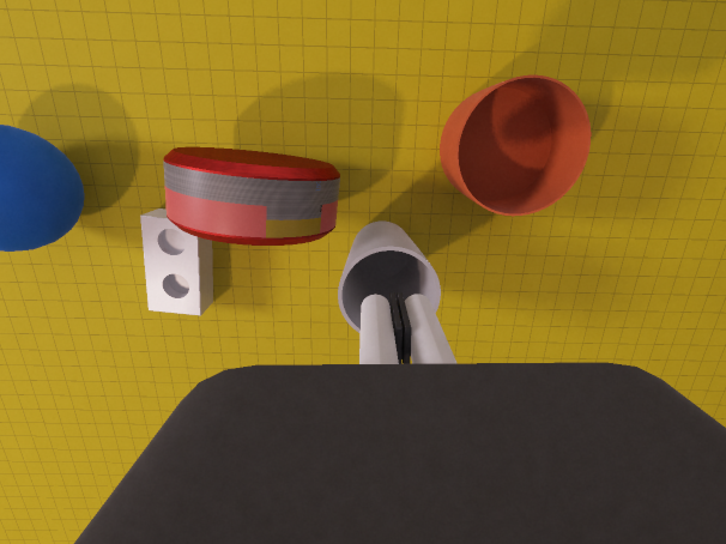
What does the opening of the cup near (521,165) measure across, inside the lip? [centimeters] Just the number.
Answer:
6.4
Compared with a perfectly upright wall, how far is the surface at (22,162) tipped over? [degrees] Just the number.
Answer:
27
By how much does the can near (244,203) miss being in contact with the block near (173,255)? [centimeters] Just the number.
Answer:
0.9
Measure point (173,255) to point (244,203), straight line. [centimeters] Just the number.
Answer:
10.0
